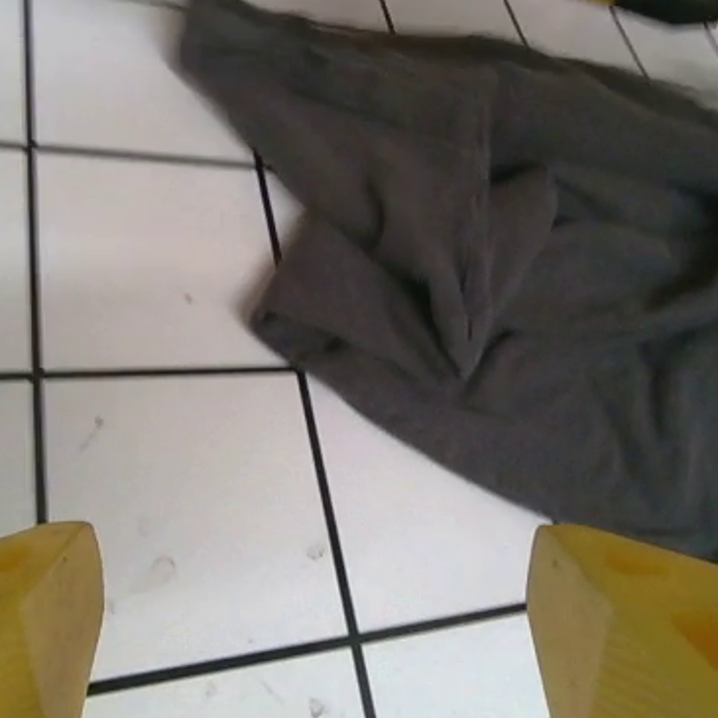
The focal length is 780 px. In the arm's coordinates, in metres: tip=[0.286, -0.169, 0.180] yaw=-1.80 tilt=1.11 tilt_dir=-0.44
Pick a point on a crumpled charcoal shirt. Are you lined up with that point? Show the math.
Crumpled charcoal shirt: pixel (565, 294)
Spot straight below the gripper: (83, 703)
Gap right in the picture ≈ 0.202 m
Gap up in the picture ≈ 0.184 m
Picture right, in the arm's axes = (cos(yaw), sin(yaw)) = (cos(-1.80), sin(-1.80)) = (-0.227, -0.974)
Picture up, in the arm's axes = (-sin(yaw), cos(yaw)) = (0.974, -0.227)
Move = gap right × picture right + gap up × picture up = 0.202 × (-0.227, -0.974) + 0.184 × (0.974, -0.227) = (0.133, -0.239) m
Goal = tip + move = (0.286, -0.169) + (0.133, -0.239) = (0.419, -0.408) m
Distance to move = √(0.133² + (-0.239)²) = 0.274 m
Lined up (within 0.02 m)? 0.274 ≥ 0.02, so no
